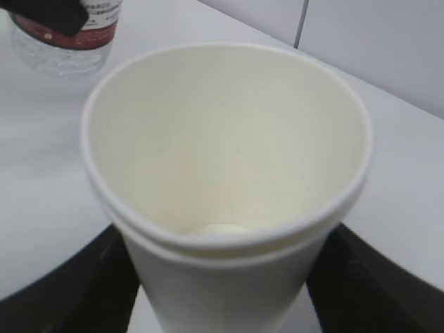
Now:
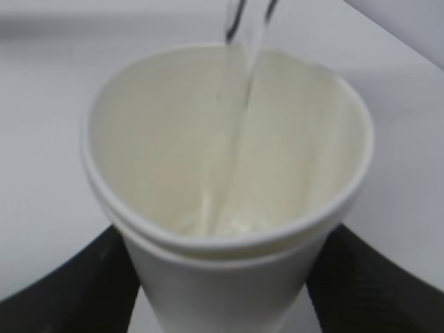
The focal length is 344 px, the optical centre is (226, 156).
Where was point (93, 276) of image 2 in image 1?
on the gripper
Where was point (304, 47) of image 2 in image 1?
[167, 44]
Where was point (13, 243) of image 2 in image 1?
out of view
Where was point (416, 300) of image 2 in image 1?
on the gripper
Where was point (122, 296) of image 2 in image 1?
on the gripper
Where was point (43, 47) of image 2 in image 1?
out of view
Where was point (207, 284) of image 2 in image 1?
on the gripper
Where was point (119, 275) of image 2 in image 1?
on the gripper
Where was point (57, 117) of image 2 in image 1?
out of view
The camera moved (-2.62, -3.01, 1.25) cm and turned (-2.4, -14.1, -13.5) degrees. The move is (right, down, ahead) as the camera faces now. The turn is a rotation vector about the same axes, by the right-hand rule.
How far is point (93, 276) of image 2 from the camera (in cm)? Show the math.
Match in image 1: it moves with the camera, so can't triangulate
Depth ≈ 7.7 cm
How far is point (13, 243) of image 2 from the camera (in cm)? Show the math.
Match in image 1: out of view, so can't triangulate
Depth ≈ 19.5 cm
